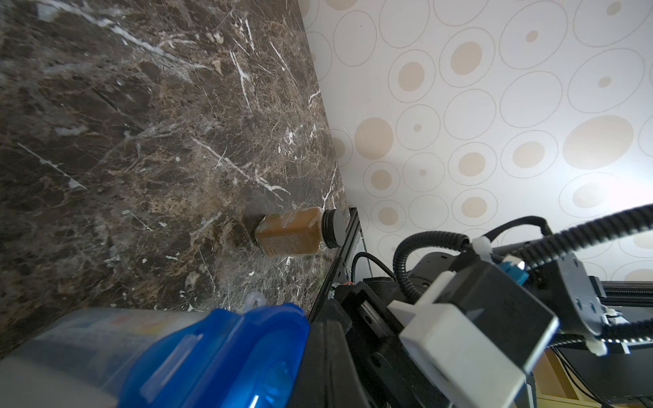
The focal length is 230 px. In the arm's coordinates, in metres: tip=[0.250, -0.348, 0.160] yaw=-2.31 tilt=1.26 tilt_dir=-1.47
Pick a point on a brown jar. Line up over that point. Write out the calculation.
Brown jar: pixel (304, 231)
Where the gripper would land: (323, 333)
Offset right in the image ≈ 0.124 m, ignoring height (the point only appears left of the landing spot because of the viewpoint)
Offset up in the image ≈ 0.071 m
Image right, in the arm's axes = (cos(yaw), sin(yaw)) = (cos(-2.31), sin(-2.31)) = (-0.674, -0.739)
Image up, in the arm's axes = (-sin(yaw), cos(yaw)) = (0.739, -0.674)
Move = offset right × image right + offset up × image up = 0.124 × (-0.674, -0.739) + 0.071 × (0.739, -0.674) = (-0.031, -0.139) m
New position = tip + move = (0.250, -0.348) + (-0.031, -0.139) = (0.219, -0.487) m
Distance to move = √((-0.031)² + (-0.139)²) = 0.142 m
Lined up before moving (within 0.02 m)? 0.142 ≥ 0.02, so no
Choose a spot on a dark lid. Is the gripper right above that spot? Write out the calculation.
Dark lid: pixel (334, 227)
Where the gripper would land: (323, 333)
Offset right in the image ≈ 0.132 m
Offset up in the image ≈ 0.074 m
Image right, in the arm's axes = (cos(yaw), sin(yaw)) = (cos(-2.31), sin(-2.31)) = (-0.674, -0.739)
Image up, in the arm's axes = (-sin(yaw), cos(yaw)) = (0.739, -0.674)
Move = offset right × image right + offset up × image up = 0.132 × (-0.674, -0.739) + 0.074 × (0.739, -0.674) = (-0.034, -0.147) m
New position = tip + move = (0.250, -0.348) + (-0.034, -0.147) = (0.216, -0.495) m
Distance to move = √((-0.034)² + (-0.147)²) = 0.151 m
Lined up (within 0.02 m)? 0.151 ≥ 0.02, so no
